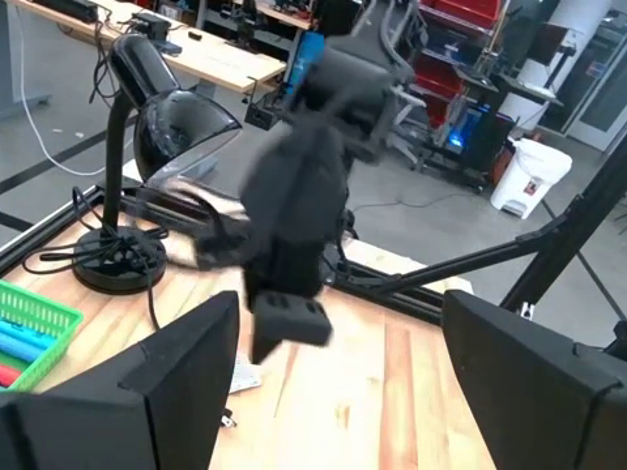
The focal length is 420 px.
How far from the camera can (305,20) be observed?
3.639 metres

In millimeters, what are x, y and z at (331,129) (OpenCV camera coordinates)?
(11, -66, 268)

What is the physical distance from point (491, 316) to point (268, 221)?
210mm

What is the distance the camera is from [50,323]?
0.467 meters

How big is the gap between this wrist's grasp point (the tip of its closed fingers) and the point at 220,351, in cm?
3.6

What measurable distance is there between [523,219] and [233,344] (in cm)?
426.2

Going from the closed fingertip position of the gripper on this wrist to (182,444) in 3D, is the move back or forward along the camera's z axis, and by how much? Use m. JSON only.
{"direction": "back", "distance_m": 0.040}

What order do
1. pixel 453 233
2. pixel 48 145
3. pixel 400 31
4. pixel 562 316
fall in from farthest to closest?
1. pixel 453 233
2. pixel 562 316
3. pixel 48 145
4. pixel 400 31

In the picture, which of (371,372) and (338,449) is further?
(371,372)

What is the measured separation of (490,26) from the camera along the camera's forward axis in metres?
3.834

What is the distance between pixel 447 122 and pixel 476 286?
213.8 cm

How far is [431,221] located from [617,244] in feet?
7.395

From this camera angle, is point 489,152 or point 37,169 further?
point 489,152

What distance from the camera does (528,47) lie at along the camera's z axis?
370.8 cm

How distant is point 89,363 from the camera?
480 millimetres

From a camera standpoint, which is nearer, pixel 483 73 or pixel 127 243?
pixel 127 243

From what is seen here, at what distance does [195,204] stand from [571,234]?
62.7cm

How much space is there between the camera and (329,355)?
0.610 meters

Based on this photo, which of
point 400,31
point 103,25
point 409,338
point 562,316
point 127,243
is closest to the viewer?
point 400,31

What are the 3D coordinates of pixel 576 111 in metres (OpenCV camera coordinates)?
(3.087, -1.448, 4.983)

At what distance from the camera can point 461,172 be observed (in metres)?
4.084

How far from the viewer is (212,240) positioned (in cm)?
33.3

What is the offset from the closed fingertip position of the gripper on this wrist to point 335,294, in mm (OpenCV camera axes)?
(28, 83, 621)

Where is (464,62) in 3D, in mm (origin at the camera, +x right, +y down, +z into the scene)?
(1420, -1630, 4001)

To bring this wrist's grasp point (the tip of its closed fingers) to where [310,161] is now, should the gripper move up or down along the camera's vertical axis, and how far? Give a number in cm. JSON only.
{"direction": "up", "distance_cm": 6.7}

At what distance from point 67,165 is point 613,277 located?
4.012 m

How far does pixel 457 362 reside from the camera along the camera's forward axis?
0.099 m
